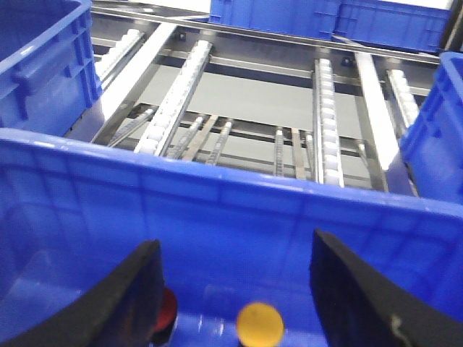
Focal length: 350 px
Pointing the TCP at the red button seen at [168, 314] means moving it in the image down.
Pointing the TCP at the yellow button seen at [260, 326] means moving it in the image down.
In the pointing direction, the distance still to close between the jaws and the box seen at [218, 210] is 17.8 cm.
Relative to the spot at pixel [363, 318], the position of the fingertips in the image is higher.
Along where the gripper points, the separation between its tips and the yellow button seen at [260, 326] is 12.2 cm.
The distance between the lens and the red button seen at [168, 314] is 28.6 cm.
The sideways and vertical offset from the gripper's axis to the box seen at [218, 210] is 1.2 cm left and 7.4 cm down.
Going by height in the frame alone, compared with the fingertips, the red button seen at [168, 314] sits lower.
